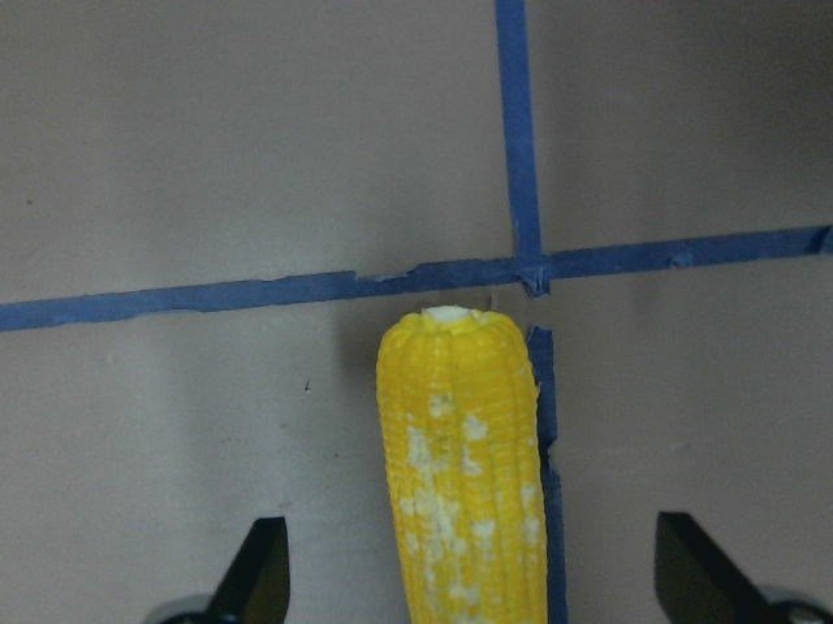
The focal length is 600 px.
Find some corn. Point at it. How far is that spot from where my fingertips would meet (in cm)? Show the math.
Where the fingertips would meet: at (466, 530), depth ≈ 16.0 cm
Corn: at (456, 384), depth ≈ 16.9 cm
Forward = object depth - fingertip depth = 16.9 - 16.0 = 0.9 cm
Right of the fingertips ≈ -0.2 cm
Down from the fingertips ≈ -3.8 cm
Distance = √(forward² + right² + down²) = √(0.9² + (-0.2)² + (-3.8)²) = 3.9 cm
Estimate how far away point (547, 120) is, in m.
0.20
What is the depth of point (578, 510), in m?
0.23
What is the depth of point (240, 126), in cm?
20.3
